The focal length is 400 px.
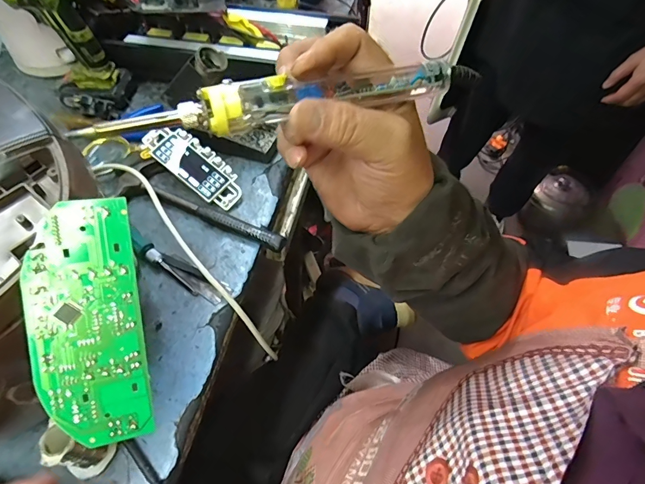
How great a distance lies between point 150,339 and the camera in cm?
44.7

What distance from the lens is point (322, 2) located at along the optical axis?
2.920ft

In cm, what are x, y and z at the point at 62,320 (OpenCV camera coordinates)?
(-16.1, 4.9, 24.8)

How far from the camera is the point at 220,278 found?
489mm

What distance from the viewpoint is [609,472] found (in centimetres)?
17.8

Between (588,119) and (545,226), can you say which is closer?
(588,119)

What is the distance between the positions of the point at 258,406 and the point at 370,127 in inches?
18.43

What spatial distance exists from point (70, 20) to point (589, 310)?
2.369ft

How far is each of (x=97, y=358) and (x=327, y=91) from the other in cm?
21.9

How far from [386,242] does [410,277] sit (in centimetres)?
4.7

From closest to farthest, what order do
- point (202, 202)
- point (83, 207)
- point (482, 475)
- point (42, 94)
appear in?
point (482, 475) < point (83, 207) < point (202, 202) < point (42, 94)

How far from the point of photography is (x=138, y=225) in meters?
0.532

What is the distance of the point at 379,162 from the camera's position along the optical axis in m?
0.232

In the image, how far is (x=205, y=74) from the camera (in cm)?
52.7

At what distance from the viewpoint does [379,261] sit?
0.907 feet

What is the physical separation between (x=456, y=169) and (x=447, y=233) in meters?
1.358

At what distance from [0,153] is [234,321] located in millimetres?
274

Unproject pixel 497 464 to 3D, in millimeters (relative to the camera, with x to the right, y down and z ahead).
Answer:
(86, 109, 196)

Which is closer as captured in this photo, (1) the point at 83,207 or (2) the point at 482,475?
(2) the point at 482,475

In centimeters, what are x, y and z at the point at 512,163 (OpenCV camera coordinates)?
(65.5, -27.0, 137.5)

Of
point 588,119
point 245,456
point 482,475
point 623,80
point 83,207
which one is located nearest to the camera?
point 482,475

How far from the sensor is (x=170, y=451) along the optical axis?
1.251ft

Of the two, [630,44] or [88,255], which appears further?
[630,44]
